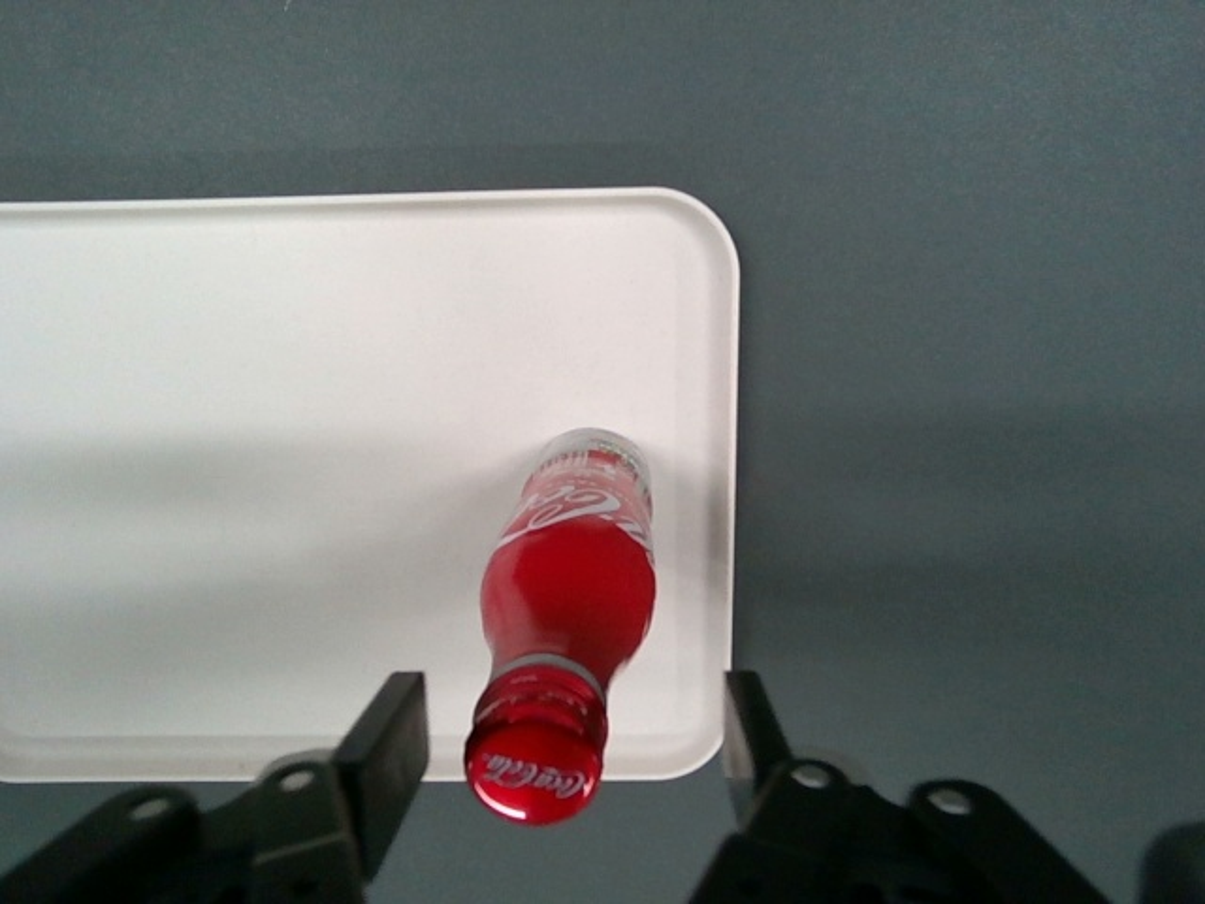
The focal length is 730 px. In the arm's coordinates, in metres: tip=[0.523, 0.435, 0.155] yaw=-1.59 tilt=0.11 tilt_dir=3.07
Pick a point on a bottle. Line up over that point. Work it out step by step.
Bottle: pixel (567, 584)
Where the gripper would land: (565, 702)
Offset right in the picture: about -0.001 m
Offset up in the picture: about 0.011 m
Picture right, in the arm's axes = (cos(yaw), sin(yaw)) = (cos(-1.59), sin(-1.59)) = (-0.019, -1.000)
Picture up, in the arm's axes = (-sin(yaw), cos(yaw)) = (1.000, -0.019)
Move = offset right * picture right + offset up * picture up = -0.001 * (-0.019, -1.000) + 0.011 * (1.000, -0.019) = (0.011, 0.001) m
New position = tip + move = (0.523, 0.435) + (0.011, 0.001) = (0.534, 0.436) m
Length of the move = sqrt(0.011^2 + 0.001^2) = 0.011 m
Lined up to begin with (within 0.02 m)? 0.011 < 0.02, so yes
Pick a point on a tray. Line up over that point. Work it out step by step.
Tray: pixel (283, 405)
Where the gripper would land: (565, 702)
Offset right in the picture: about -0.132 m
Offset up in the picture: about 0.037 m
Picture right, in the arm's axes = (cos(yaw), sin(yaw)) = (cos(-1.59), sin(-1.59)) = (-0.019, -1.000)
Picture up, in the arm's axes = (-sin(yaw), cos(yaw)) = (1.000, -0.019)
Move = offset right * picture right + offset up * picture up = -0.132 * (-0.019, -1.000) + 0.037 * (1.000, -0.019) = (0.040, 0.131) m
New position = tip + move = (0.523, 0.435) + (0.040, 0.131) = (0.563, 0.566) m
Length of the move = sqrt(0.040^2 + 0.131^2) = 0.137 m
Lined up to begin with (within 0.02 m)? 0.137 >= 0.02, so no
